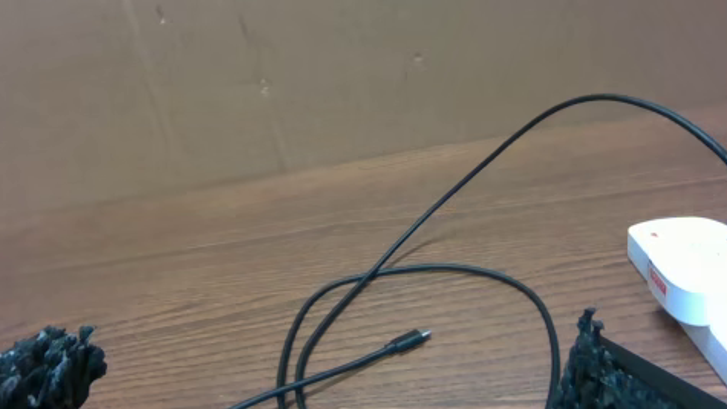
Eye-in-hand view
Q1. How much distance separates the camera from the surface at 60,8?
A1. 57.3 cm

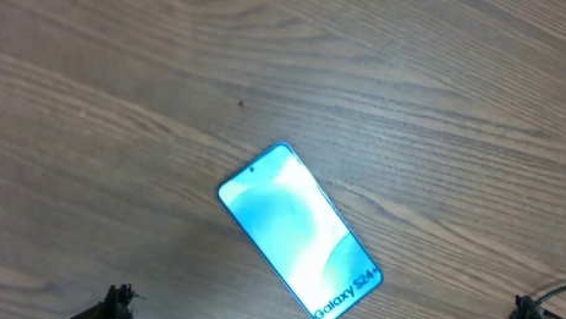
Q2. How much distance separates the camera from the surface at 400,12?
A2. 36.7 cm

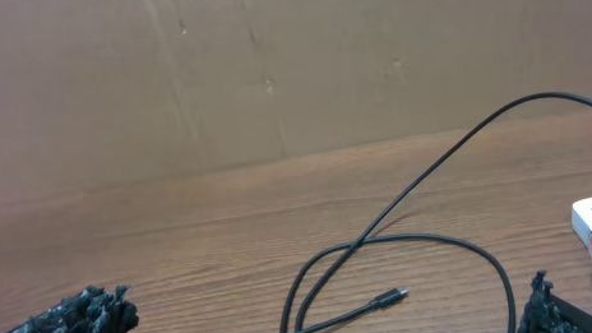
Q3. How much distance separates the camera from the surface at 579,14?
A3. 50.1 cm

